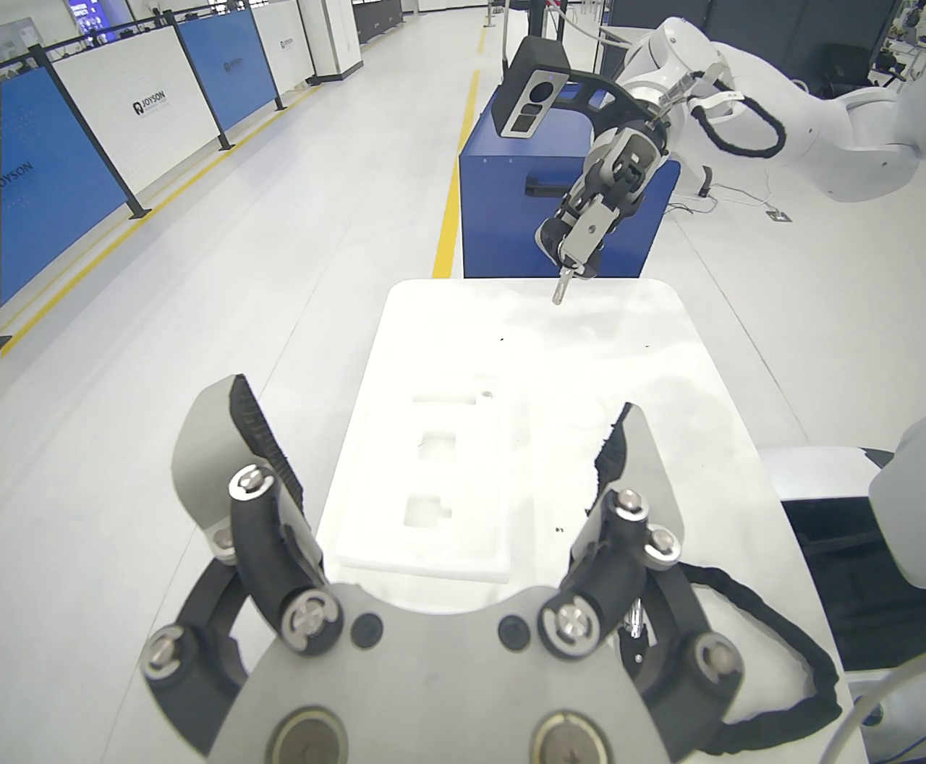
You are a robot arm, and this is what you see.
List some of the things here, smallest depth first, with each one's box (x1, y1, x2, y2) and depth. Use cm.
1. blue metal cabinet: [459, 106, 680, 278]; 68.2 cm
2. white barrier panel: [54, 28, 218, 192]; 252.0 cm
3. blue barrier panel: [179, 12, 276, 130]; 325.9 cm
4. white barrier panel: [252, 0, 315, 93]; 403.4 cm

